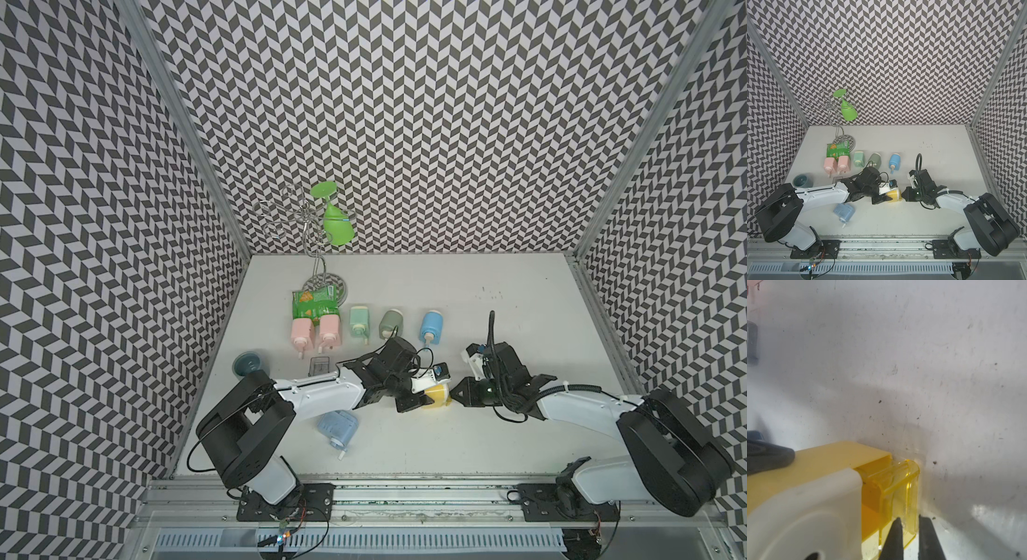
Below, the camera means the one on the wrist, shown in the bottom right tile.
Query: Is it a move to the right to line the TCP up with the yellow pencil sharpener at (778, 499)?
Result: no
